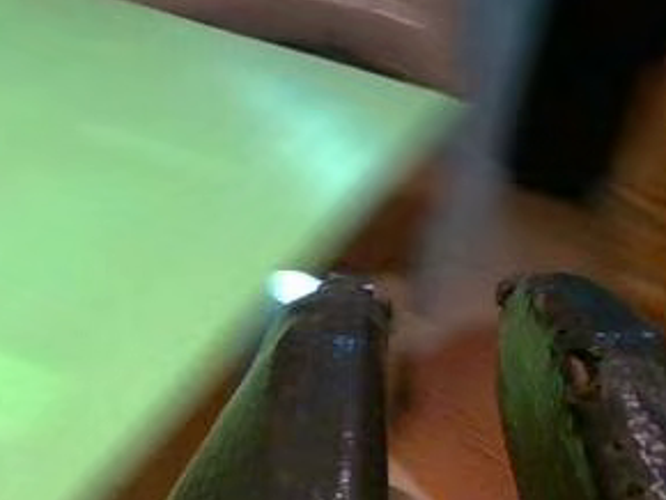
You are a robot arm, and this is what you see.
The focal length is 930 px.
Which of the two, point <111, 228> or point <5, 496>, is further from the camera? point <111, 228>
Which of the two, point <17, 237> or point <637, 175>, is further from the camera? point <637, 175>
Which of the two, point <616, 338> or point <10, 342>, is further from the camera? point <10, 342>
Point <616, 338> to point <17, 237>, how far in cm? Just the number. 36.2
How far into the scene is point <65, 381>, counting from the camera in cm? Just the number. 33.0
